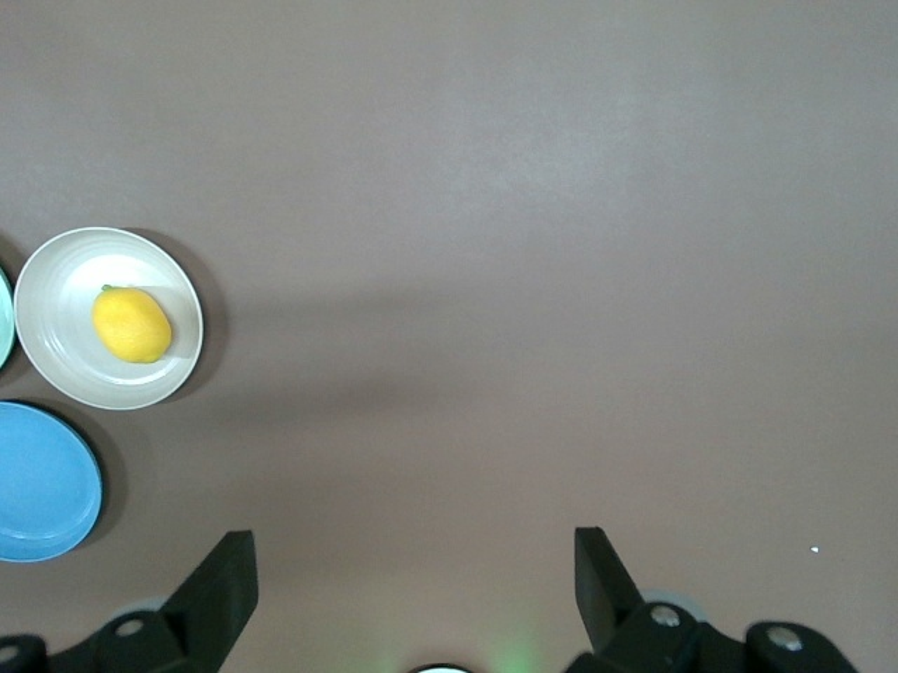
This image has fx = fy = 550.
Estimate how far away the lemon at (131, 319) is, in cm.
55.8
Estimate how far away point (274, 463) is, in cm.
62.9
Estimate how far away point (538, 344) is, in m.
0.603
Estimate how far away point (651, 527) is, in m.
0.651
